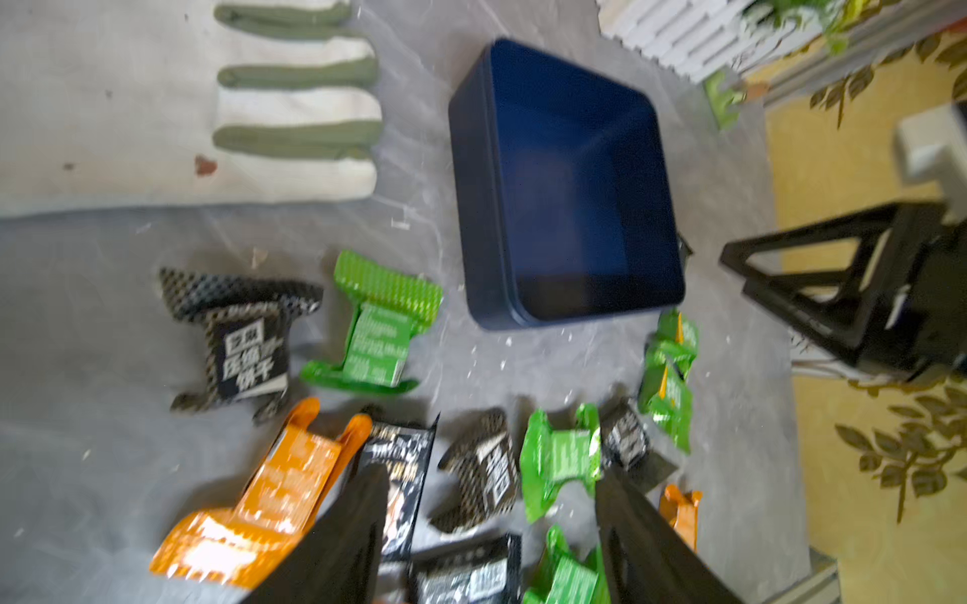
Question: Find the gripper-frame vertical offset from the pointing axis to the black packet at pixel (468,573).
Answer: 15.1 cm down

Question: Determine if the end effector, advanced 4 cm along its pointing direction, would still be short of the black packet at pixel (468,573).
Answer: yes

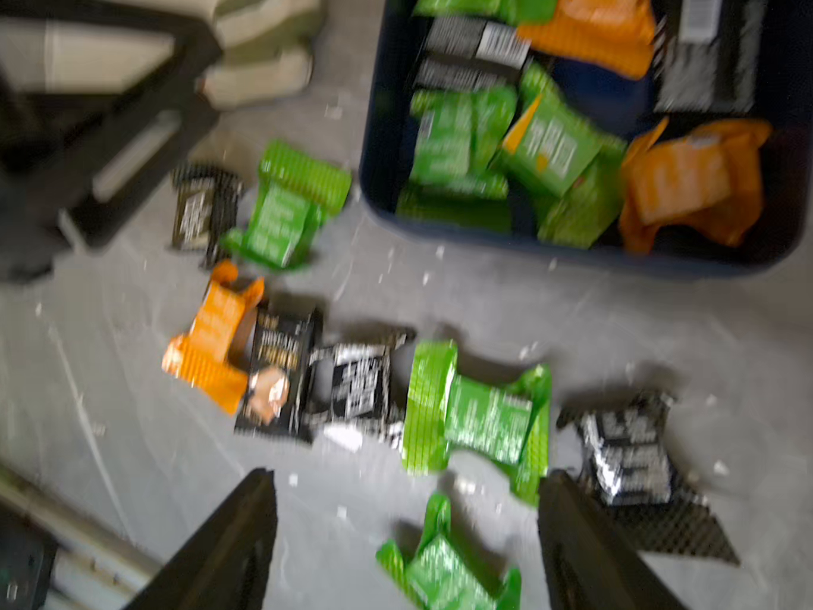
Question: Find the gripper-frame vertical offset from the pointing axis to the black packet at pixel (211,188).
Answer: 0.6 cm up

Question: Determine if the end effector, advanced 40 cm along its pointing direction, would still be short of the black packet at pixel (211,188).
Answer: no

